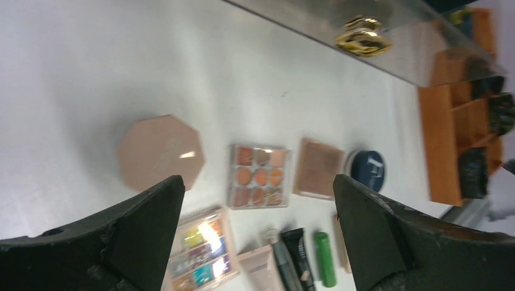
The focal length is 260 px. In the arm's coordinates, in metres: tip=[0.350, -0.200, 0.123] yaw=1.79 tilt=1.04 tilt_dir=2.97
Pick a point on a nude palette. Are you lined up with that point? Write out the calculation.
Nude palette: pixel (260, 163)
Spot straight below the gripper: (203, 172)
Gap right in the picture ≈ 0.072 m
Gap up in the picture ≈ 0.006 m
Picture right, in the arm's axes = (cos(yaw), sin(yaw)) = (cos(1.79), sin(1.79)) = (-0.217, 0.976)
Picture up, in the arm's axes = (-sin(yaw), cos(yaw)) = (-0.976, -0.217)
Move = gap right × picture right + gap up × picture up = 0.072 × (-0.217, 0.976) + 0.006 × (-0.976, -0.217) = (-0.021, 0.069) m
New position = tip + move = (0.350, -0.200) + (-0.021, 0.069) = (0.329, -0.131) m
Length of the move = √((-0.021)² + 0.069²) = 0.072 m
Lined up (within 0.02 m)? 0.072 ≥ 0.02, so no
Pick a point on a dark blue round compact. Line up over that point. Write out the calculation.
Dark blue round compact: pixel (365, 166)
Spot straight below the gripper: (203, 172)
Gap right in the picture ≈ 0.228 m
Gap up in the picture ≈ -0.002 m
Picture right, in the arm's axes = (cos(yaw), sin(yaw)) = (cos(1.79), sin(1.79)) = (-0.217, 0.976)
Picture up, in the arm's axes = (-sin(yaw), cos(yaw)) = (-0.976, -0.217)
Move = gap right × picture right + gap up × picture up = 0.228 × (-0.217, 0.976) + (-0.002) × (-0.976, -0.217) = (-0.048, 0.223) m
New position = tip + move = (0.350, -0.200) + (-0.048, 0.223) = (0.302, 0.023) m
Length of the move = √((-0.048)² + 0.223²) = 0.228 m
Lined up already (within 0.02 m)? 0.228 ≥ 0.02, so no
